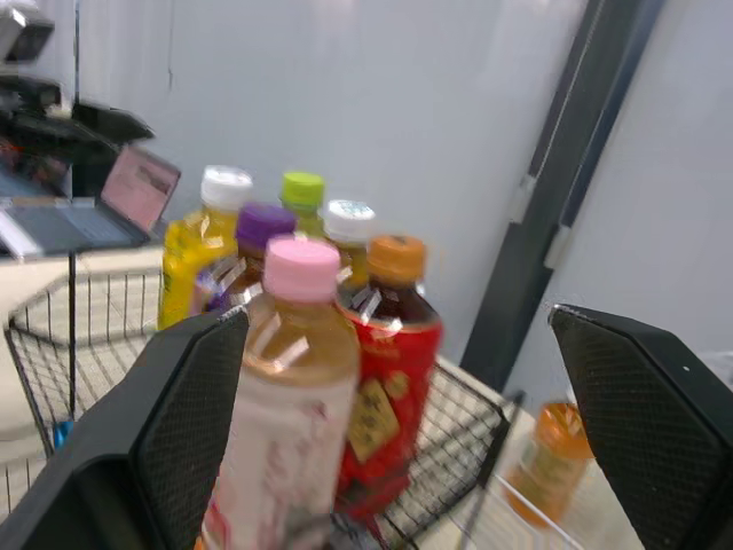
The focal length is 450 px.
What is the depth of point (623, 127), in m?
0.665
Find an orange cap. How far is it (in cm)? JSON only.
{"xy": [395, 260], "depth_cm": 22.1}
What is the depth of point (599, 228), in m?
0.707
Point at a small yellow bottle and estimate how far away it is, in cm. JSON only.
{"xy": [199, 240], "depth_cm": 34.5}
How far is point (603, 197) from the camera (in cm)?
69.7
